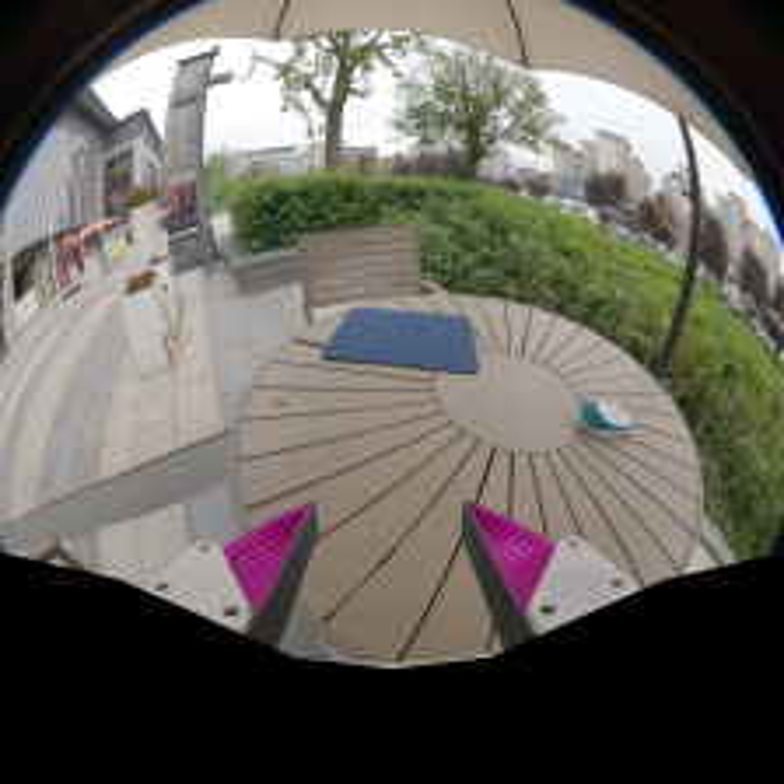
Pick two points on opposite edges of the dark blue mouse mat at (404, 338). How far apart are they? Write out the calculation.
True span: about 25.8 cm
Edge pixels: (336, 331), (475, 346)
Span in pixels = sqrt((475 - 336)^2 + (346 - 331)^2) = 140 px
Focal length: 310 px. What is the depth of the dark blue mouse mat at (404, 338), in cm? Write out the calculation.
Distance from the camera = focal length * true span / span in pixels = 310 * 25.8 / 140 = 57.1 cm
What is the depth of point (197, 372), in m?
1.72
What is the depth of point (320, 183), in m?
2.71
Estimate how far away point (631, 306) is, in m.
1.25
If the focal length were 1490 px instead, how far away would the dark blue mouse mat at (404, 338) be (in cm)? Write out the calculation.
Distance from the camera = focal length * true span / span in pixels = 1490 * 25.8 / 140 = 274.6 cm
